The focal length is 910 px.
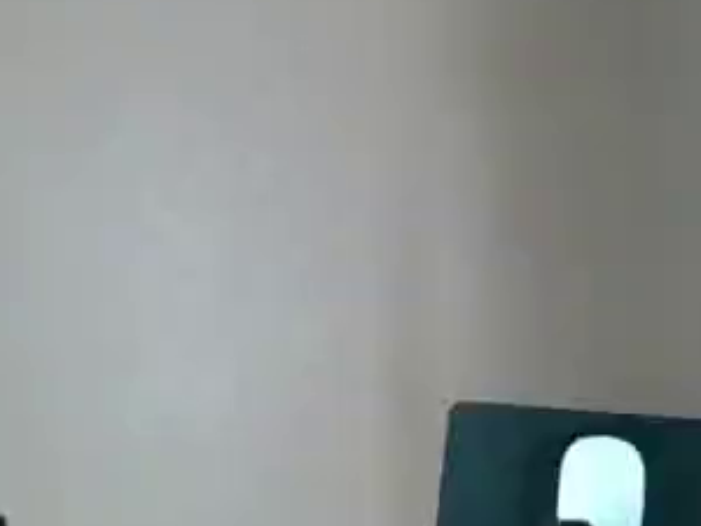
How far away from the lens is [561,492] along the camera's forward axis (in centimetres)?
62.4

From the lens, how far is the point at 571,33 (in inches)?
22.51

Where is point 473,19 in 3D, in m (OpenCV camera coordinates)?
(0.077, -0.154, 0.570)

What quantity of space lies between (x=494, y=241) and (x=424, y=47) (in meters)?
0.135

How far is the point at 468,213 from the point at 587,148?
87 millimetres

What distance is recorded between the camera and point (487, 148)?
0.589 m

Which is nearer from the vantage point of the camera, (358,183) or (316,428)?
(358,183)

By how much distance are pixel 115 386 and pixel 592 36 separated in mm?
394

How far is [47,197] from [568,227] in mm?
346

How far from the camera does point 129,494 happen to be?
2.123ft

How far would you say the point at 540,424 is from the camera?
2.070 ft

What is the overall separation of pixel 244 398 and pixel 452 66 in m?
0.264

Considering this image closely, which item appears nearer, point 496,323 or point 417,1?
point 417,1

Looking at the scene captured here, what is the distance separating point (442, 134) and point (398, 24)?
0.075 meters

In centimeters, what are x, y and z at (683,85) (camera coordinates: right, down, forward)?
(21.2, -11.4, 57.9)

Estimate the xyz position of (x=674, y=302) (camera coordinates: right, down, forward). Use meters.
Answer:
(0.216, 0.026, 0.611)

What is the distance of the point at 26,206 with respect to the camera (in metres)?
0.600

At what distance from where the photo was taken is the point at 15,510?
65.1 cm

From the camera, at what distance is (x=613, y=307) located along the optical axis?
2.009ft

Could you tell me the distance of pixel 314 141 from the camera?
58.9 cm

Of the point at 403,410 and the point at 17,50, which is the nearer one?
the point at 17,50
